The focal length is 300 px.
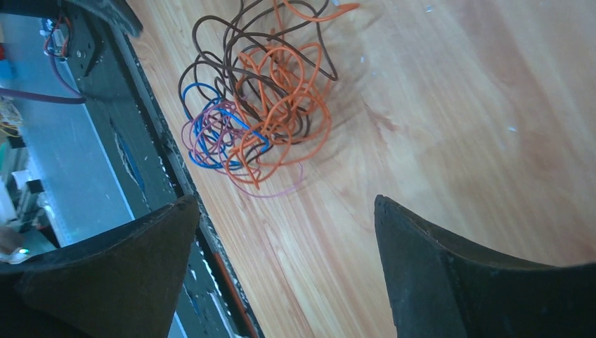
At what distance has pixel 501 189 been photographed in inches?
5.70

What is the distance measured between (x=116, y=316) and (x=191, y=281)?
0.295m

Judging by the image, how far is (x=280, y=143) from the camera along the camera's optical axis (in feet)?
0.711

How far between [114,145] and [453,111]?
1.288ft

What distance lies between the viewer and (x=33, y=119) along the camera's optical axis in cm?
58.5

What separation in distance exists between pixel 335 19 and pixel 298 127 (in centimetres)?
7.1

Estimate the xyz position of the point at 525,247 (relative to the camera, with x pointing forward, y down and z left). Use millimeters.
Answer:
(145, 39, -112)

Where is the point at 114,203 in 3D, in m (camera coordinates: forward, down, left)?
(0.433, 0.052, 0.260)

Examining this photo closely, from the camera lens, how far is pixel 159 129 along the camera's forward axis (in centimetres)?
33.3

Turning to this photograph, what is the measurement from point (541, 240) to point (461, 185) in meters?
0.041

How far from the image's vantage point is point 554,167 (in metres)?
0.131

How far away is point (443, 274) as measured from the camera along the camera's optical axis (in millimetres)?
76

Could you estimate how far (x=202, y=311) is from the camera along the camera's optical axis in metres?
0.352

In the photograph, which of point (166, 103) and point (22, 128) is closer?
point (166, 103)

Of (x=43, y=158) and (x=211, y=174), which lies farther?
(x=43, y=158)

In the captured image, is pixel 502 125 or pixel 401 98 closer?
pixel 502 125

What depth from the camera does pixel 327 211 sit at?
0.695ft

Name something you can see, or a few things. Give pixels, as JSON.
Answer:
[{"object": "cables", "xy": [260, 98]}]
